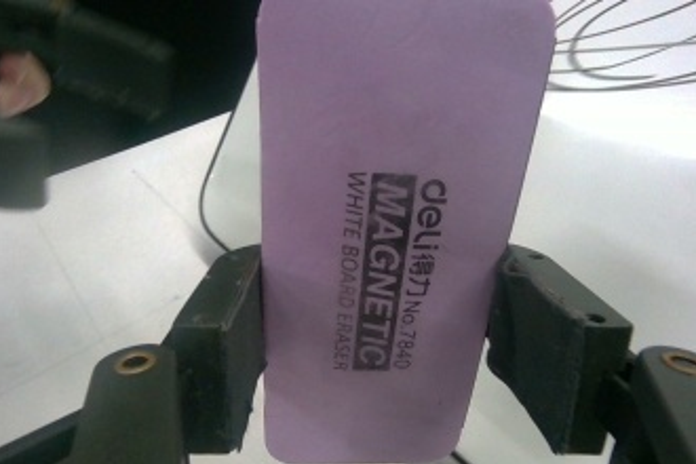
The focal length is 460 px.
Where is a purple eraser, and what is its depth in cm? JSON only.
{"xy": [403, 81], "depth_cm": 7.5}
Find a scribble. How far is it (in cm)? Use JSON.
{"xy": [644, 45], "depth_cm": 15.9}
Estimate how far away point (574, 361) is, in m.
0.069
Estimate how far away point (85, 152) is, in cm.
47.9
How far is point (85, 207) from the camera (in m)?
0.399
